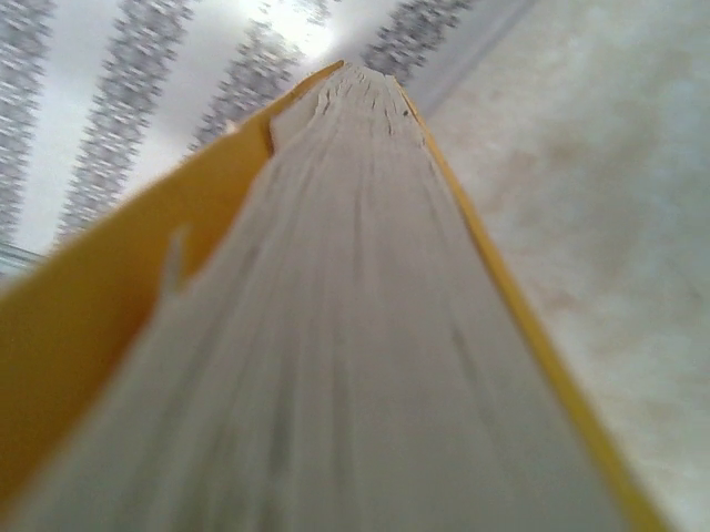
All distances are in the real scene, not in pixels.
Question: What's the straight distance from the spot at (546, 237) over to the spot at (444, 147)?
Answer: 215 millimetres

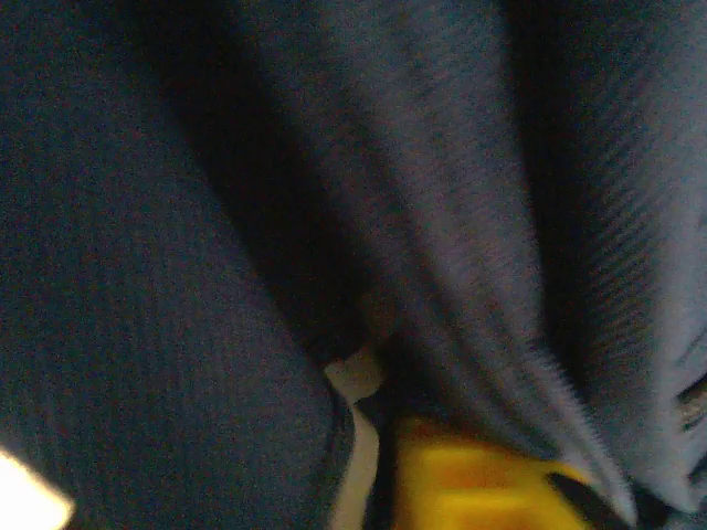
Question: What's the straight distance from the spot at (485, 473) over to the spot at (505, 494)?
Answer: 7 millimetres

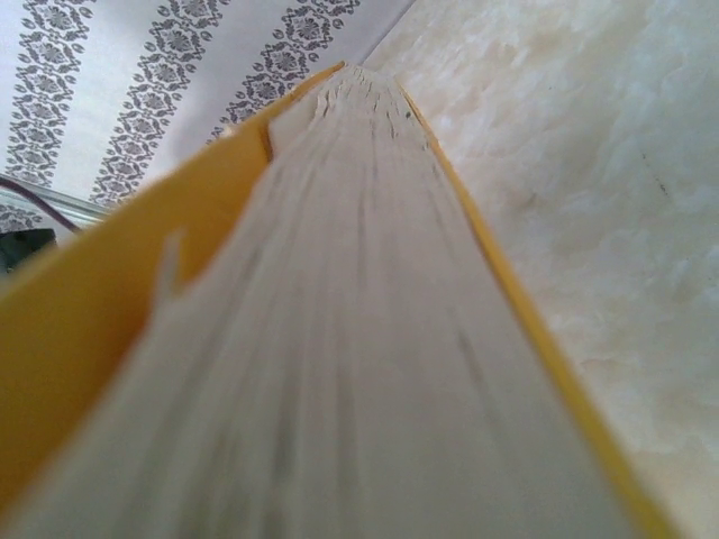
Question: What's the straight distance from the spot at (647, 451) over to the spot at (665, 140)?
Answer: 163 millimetres

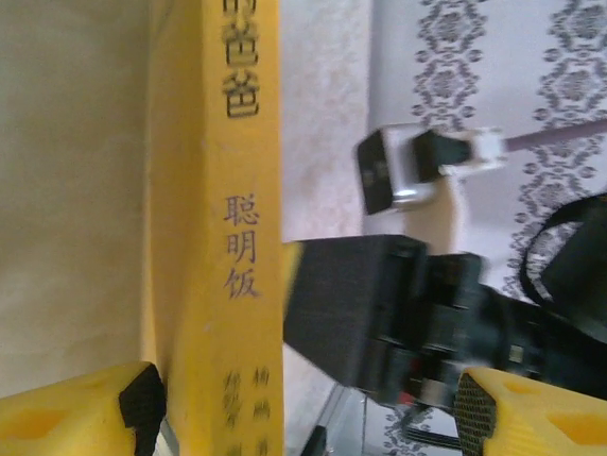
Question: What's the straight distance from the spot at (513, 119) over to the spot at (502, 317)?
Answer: 352 millimetres

